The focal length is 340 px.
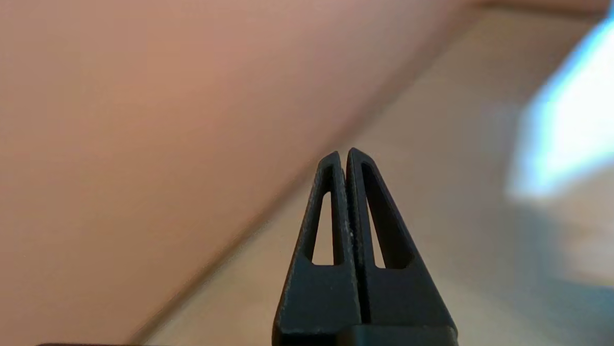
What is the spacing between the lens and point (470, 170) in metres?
1.130

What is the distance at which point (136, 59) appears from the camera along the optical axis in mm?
552

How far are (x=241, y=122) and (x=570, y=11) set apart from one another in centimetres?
250.5

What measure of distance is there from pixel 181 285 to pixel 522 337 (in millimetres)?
791

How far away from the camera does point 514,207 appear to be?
99.4 centimetres

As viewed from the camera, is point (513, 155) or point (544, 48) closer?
point (513, 155)

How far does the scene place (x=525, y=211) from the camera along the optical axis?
980 millimetres

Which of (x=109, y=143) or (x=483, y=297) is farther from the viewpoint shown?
(x=483, y=297)

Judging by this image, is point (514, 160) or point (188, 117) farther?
point (514, 160)

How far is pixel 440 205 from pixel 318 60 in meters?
0.567

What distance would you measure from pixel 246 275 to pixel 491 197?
0.771 metres

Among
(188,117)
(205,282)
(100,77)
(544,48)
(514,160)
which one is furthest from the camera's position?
(544,48)

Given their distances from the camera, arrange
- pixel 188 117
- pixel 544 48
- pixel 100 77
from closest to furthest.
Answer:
pixel 100 77 < pixel 188 117 < pixel 544 48

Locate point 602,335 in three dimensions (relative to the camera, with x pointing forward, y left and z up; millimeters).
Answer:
(705, -638, -350)

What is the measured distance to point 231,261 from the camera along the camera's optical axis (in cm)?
94.9

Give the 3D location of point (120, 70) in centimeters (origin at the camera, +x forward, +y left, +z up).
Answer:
(53.7, 29.2, 16.1)

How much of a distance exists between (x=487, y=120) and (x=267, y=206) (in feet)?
3.106

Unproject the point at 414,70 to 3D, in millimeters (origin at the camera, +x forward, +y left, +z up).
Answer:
(1574, -502, 480)

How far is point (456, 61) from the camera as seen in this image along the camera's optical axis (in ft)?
5.603

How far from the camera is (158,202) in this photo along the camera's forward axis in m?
0.685

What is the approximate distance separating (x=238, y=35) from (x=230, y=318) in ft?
2.187

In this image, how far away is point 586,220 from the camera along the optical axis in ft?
2.967

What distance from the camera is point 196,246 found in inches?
32.18
